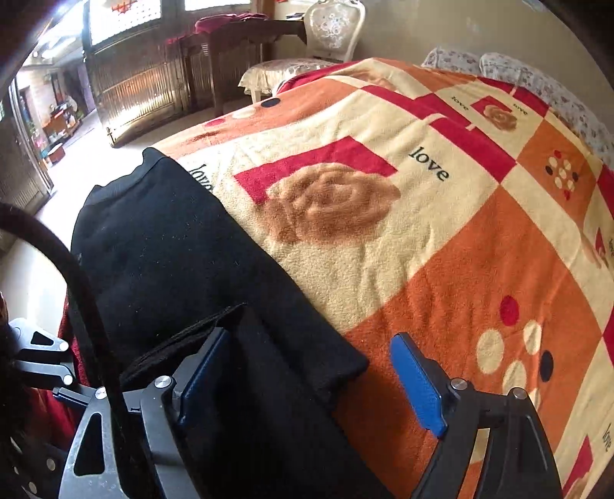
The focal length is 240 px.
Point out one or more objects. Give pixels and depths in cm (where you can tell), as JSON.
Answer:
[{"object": "blanket", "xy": [441, 245], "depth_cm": 17.1}, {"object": "ornate chair", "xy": [329, 34]}]

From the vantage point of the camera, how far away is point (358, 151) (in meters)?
0.235

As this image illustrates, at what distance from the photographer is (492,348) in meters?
0.125

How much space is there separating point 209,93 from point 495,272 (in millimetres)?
2335

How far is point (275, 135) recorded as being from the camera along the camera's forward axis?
0.253 m

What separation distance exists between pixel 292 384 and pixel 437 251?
0.146m

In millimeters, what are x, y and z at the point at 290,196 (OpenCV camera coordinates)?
(-15, -63, 190)

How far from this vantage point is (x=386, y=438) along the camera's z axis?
0.325ft

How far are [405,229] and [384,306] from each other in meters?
0.073

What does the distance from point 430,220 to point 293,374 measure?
0.169 metres

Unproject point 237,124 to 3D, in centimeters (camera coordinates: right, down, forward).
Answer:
(-9.9, -20.5, 27.2)

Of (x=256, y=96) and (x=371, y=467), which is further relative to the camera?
(x=256, y=96)

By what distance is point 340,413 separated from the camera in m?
0.107

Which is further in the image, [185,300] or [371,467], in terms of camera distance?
[185,300]

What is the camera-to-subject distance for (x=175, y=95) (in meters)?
1.391

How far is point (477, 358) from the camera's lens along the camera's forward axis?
122 mm

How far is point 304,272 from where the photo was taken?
0.496 feet

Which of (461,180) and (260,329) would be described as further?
(461,180)
